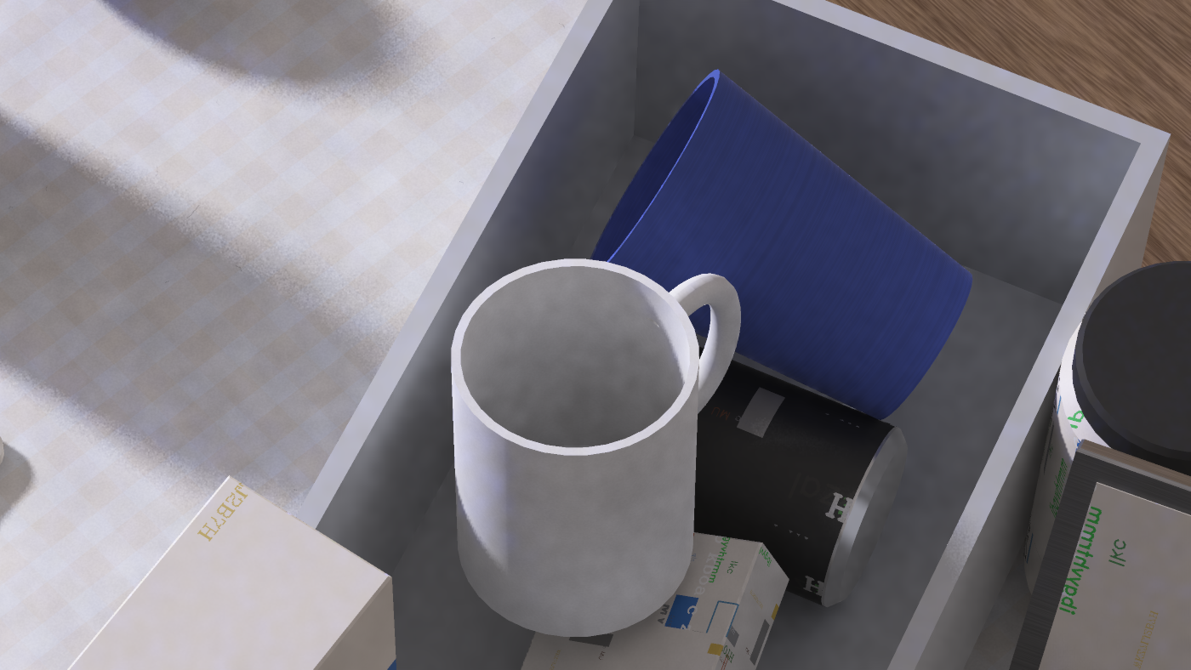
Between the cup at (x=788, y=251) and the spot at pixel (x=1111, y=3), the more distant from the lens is the spot at pixel (x=1111, y=3).
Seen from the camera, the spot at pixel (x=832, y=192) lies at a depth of 1.5 meters.
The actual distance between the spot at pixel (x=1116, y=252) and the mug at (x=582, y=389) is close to 0.2 meters.
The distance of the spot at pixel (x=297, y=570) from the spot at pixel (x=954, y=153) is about 0.4 meters.
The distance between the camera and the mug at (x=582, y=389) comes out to 1.5 meters.
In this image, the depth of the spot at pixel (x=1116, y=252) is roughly 1.5 meters.
